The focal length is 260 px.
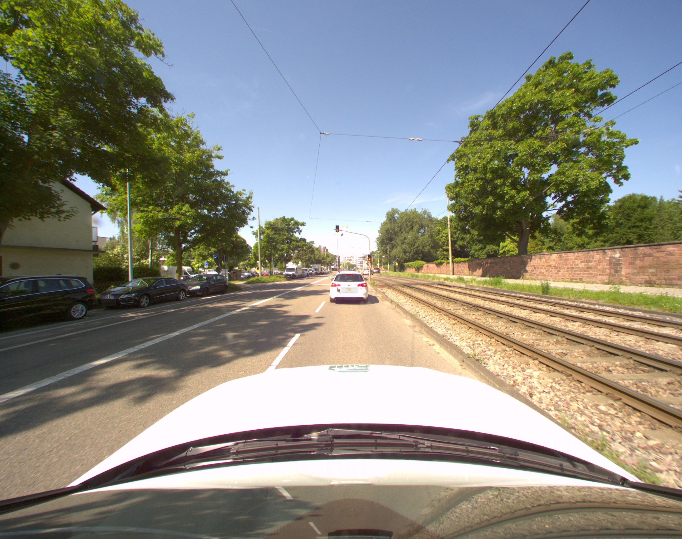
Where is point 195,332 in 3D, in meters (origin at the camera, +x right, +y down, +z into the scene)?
(-3.71, 1.56, 6.30)

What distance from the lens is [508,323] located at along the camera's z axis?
6.83 meters

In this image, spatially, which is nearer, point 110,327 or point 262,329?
point 262,329

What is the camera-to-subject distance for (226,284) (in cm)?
2010

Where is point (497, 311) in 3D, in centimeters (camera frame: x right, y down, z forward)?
(478, 135, 802)

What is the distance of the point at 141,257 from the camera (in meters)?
47.0

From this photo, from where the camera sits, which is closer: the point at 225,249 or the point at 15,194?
the point at 15,194

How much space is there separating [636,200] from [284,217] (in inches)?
2941

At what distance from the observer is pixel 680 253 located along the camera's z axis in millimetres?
11127

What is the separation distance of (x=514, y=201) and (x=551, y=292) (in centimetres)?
1003

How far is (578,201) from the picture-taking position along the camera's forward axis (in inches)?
795

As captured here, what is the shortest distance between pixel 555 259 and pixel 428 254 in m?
49.5

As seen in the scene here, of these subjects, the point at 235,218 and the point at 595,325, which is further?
the point at 235,218

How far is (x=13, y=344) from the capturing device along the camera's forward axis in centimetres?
605

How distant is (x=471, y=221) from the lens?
23697 millimetres

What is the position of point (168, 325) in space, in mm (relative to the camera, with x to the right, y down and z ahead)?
(-5031, 1608, 7237)

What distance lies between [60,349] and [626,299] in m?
15.2

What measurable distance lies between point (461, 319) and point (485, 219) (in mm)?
19535

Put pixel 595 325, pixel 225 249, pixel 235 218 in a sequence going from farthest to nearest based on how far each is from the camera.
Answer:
pixel 225 249 → pixel 235 218 → pixel 595 325

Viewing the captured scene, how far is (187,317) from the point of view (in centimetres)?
838

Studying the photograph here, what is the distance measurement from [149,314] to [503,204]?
22115 millimetres

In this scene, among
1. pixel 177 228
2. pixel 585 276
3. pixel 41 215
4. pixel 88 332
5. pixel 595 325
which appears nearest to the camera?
pixel 595 325

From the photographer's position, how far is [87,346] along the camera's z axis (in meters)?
5.27
